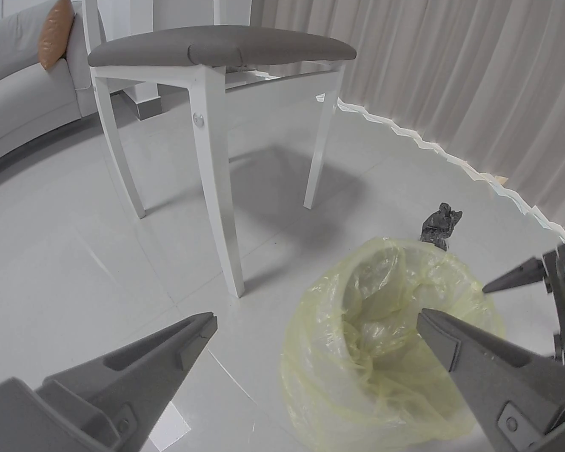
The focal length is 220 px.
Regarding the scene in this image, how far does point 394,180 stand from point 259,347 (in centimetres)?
77.7

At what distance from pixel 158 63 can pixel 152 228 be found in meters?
0.48

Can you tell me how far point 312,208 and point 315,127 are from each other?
25.09 inches

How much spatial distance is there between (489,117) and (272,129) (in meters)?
1.21

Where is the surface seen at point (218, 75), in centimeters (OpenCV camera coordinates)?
(-5.8, -12.7, 16.2)

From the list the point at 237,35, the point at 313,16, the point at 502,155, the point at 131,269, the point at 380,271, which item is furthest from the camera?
the point at 313,16

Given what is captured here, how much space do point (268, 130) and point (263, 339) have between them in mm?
915

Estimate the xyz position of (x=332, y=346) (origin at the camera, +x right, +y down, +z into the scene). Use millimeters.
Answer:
(43, 110, 185)

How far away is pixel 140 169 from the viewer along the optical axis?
72.5cm

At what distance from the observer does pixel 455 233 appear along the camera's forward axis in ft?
2.10

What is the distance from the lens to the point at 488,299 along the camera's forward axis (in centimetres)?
21.7

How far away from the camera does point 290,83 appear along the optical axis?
26.2cm

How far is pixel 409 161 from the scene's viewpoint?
0.97 metres

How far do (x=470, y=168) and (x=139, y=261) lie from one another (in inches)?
63.20

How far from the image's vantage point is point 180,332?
0.08 metres

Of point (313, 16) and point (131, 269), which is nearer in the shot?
point (131, 269)

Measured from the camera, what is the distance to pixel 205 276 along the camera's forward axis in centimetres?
48.7

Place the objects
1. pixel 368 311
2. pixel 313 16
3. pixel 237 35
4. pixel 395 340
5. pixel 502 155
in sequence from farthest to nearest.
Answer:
pixel 313 16, pixel 502 155, pixel 395 340, pixel 368 311, pixel 237 35

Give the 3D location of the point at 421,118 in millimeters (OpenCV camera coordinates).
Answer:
(865, -671, 1119)

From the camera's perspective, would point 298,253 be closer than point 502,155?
Yes

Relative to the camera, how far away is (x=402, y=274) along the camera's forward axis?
10.80 inches

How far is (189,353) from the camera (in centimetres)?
8.0

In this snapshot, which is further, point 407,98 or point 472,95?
point 407,98
